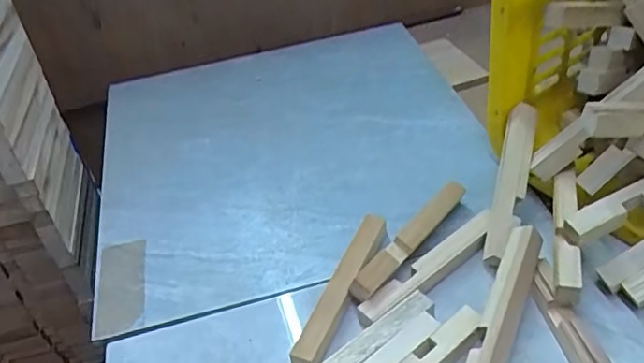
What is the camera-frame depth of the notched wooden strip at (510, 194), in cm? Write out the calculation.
Opposite edges: (527, 103), (494, 265)
Real size parallel to the image plane ≈ 13.9 cm
Apparent size = √((527 - 494)² + (265 - 103)²) = 165 px
Focal length ≈ 580 px
Distance = focal length × real size / apparent size = 580 × 13.9 / 165 = 48.9 cm
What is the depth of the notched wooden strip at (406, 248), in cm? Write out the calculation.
Opposite edges: (461, 184), (353, 296)
Real size parallel to the image plane ≈ 12.8 cm
Apparent size = √((461 - 353)² + (296 - 184)²) = 156 px
Distance = focal length × real size / apparent size = 580 × 12.8 / 156 = 47.6 cm
